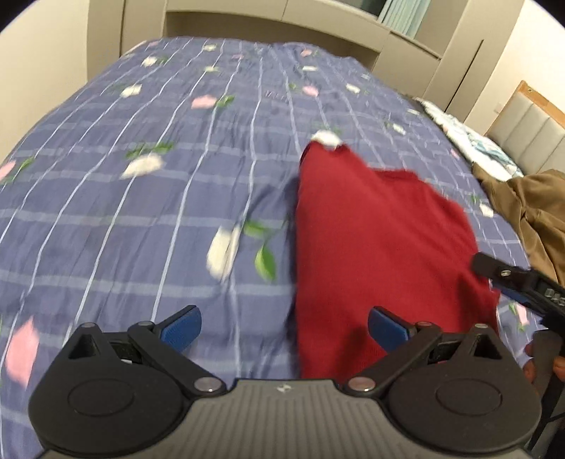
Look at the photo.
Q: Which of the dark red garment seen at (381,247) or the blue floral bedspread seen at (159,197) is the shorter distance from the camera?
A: The dark red garment
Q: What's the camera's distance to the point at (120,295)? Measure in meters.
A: 0.167 m
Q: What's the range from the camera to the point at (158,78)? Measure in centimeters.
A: 42.6 cm
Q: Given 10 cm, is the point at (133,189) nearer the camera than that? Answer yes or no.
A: No
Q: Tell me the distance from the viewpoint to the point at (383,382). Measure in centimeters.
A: 6.0 cm
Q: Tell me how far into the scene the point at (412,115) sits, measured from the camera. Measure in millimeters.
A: 635 mm
